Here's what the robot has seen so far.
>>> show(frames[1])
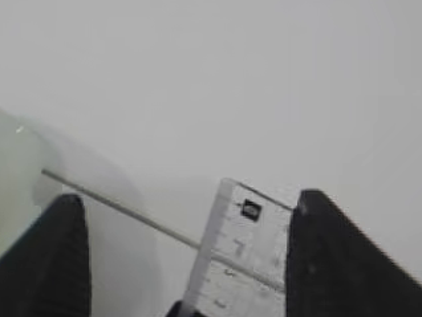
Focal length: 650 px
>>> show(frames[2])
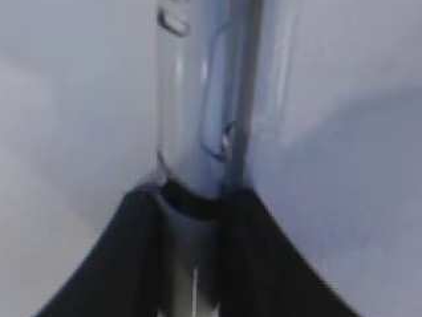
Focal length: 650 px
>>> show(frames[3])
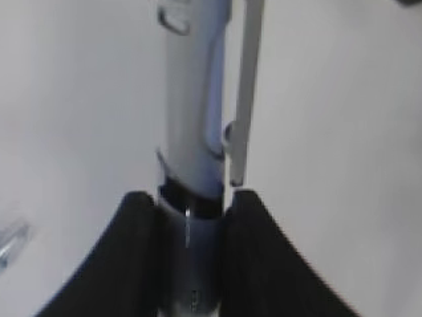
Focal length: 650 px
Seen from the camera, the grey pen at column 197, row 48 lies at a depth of 9.4 cm.
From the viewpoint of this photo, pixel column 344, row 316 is 8.2 cm away.
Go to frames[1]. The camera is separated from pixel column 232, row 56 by 42.3 cm.
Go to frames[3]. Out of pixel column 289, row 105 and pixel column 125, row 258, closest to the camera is pixel column 125, row 258.
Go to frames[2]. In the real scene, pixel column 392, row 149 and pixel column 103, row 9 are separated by 5.3 cm, point to point.
